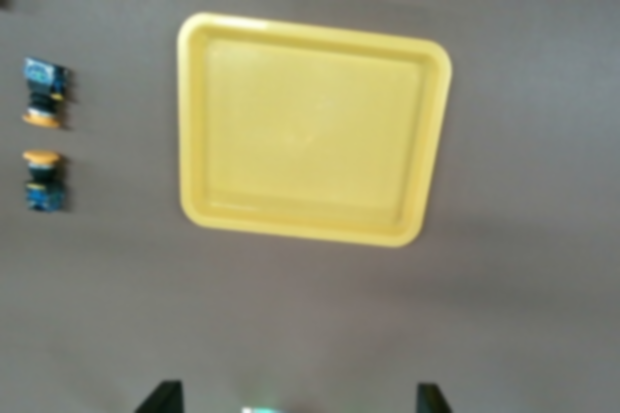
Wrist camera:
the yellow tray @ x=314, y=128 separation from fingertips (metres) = 0.430
